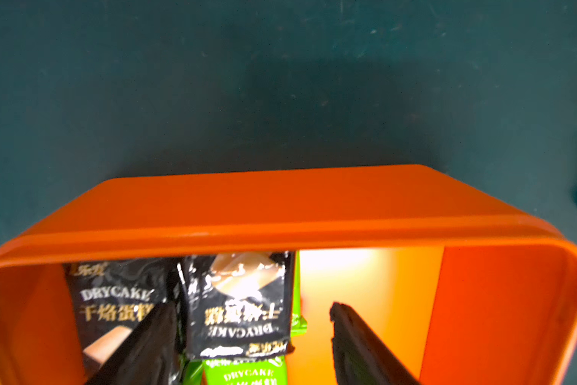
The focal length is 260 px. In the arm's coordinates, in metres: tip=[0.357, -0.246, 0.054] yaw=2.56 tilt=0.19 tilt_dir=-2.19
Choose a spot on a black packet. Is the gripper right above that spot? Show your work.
Black packet: pixel (238, 287)
Spot straight below the gripper: (254, 306)
Offset right in the image ≈ -0.007 m
Offset up in the image ≈ 0.009 m
Image right, in the arm's axes = (cos(yaw), sin(yaw)) = (cos(2.56), sin(2.56)) = (-0.836, 0.549)
Image up, in the arm's axes = (-sin(yaw), cos(yaw)) = (-0.549, -0.836)
Move = offset right · image right + offset up · image up = -0.007 · (-0.836, 0.549) + 0.009 · (-0.549, -0.836) = (0.001, -0.011) m
Goal = tip + move = (0.357, -0.246) + (0.001, -0.011) = (0.358, -0.257) m
Length of the move = √(0.001² + (-0.011)²) = 0.011 m
Lined up (within 0.02 m)? 0.011 < 0.02, so yes
